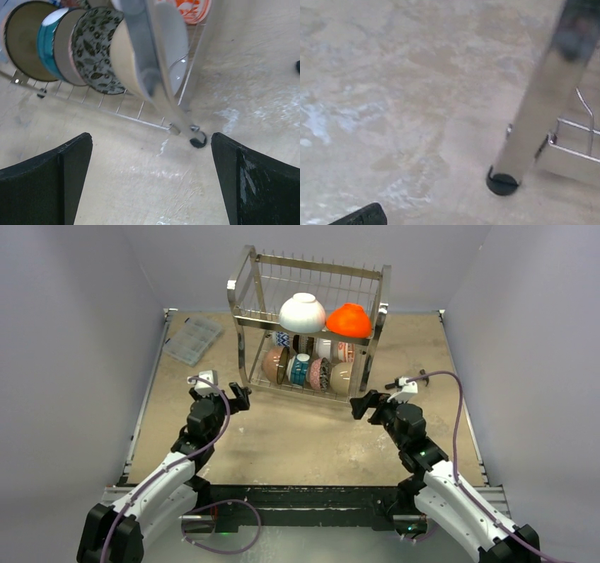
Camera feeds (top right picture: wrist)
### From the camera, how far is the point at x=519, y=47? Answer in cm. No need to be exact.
Approximately 36 cm.

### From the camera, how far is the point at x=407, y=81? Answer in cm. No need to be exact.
Approximately 33 cm.

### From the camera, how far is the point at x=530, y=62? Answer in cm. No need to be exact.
Approximately 35 cm.

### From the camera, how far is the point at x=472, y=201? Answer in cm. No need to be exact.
Approximately 29 cm.

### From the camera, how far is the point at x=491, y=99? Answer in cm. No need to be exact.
Approximately 33 cm.

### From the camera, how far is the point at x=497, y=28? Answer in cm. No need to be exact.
Approximately 37 cm.

